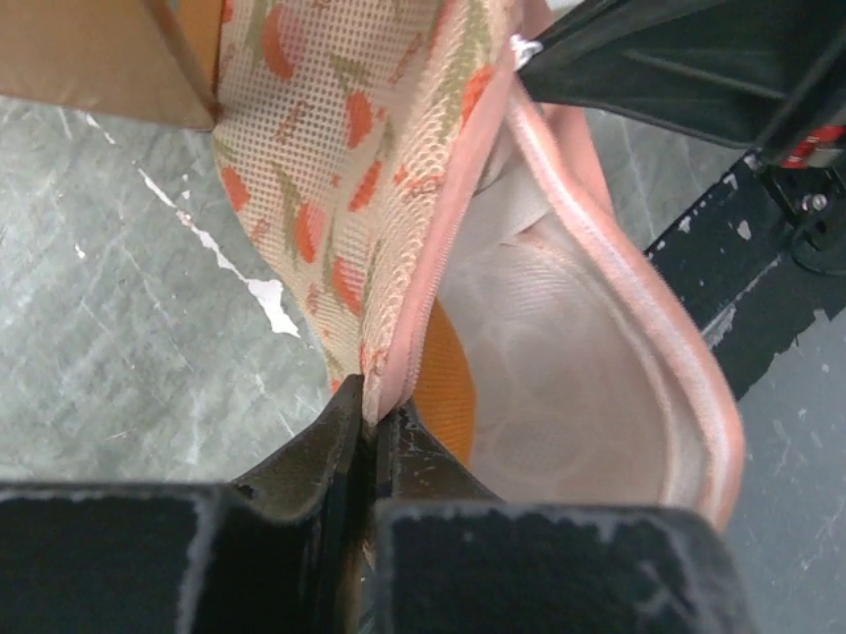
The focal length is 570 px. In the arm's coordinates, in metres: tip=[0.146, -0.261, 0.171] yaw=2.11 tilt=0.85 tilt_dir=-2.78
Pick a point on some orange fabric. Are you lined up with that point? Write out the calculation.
Orange fabric: pixel (442, 396)
Spot straight below the gripper: (333, 335)
Error right in the image ≈ 0.032 m
Error up in the image ≈ -0.015 m
Image right, in the arm's axes = (cos(yaw), sin(yaw)) = (cos(2.11), sin(2.11)) = (-0.513, 0.858)
Image up, in the arm's axes = (-sin(yaw), cos(yaw)) = (-0.858, -0.513)
Move = error right * image right + error up * image up = 0.032 * (-0.513, 0.858) + (-0.015) * (-0.858, -0.513) = (-0.004, 0.035) m
New position = tip + move = (0.146, -0.261) + (-0.004, 0.035) = (0.142, -0.226) m
Distance to move = sqrt((-0.004)^2 + 0.035^2) = 0.035 m
Lined up (within 0.02 m)? 0.035 >= 0.02, so no
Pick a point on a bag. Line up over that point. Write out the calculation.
Bag: pixel (411, 204)
Spot straight below the gripper: (333, 335)
Error right in the image ≈ 0.007 m
Error up in the image ≈ 0.047 m
Image right, in the arm's axes = (cos(yaw), sin(yaw)) = (cos(2.11), sin(2.11)) = (-0.513, 0.858)
Image up, in the arm's axes = (-sin(yaw), cos(yaw)) = (-0.858, -0.513)
Move = error right * image right + error up * image up = 0.007 * (-0.513, 0.858) + 0.047 * (-0.858, -0.513) = (-0.044, -0.018) m
New position = tip + move = (0.146, -0.261) + (-0.044, -0.018) = (0.102, -0.279) m
Distance to move = sqrt((-0.044)^2 + (-0.018)^2) = 0.048 m
Lined up to begin with (within 0.02 m)? 0.048 >= 0.02, so no
